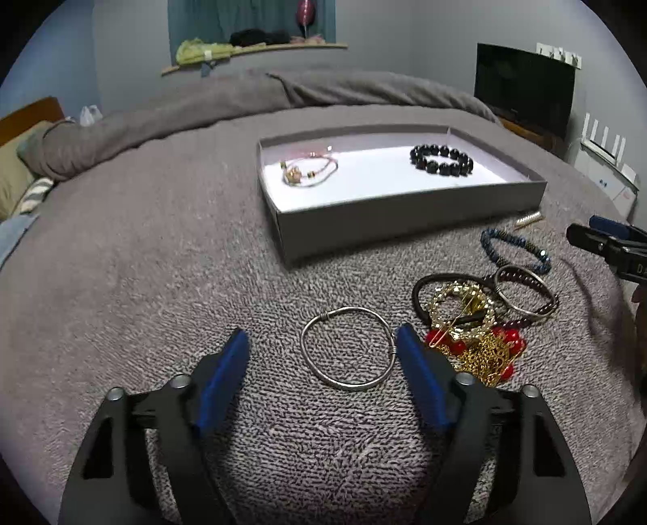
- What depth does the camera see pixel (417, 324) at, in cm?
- About 12.1 centimeters
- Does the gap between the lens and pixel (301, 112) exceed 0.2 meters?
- Yes
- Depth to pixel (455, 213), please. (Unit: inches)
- About 6.5 inches
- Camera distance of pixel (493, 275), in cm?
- About 13.8 centimeters
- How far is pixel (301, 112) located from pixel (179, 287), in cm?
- About 54.3 centimeters
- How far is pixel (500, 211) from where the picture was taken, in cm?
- About 18.1 centimeters
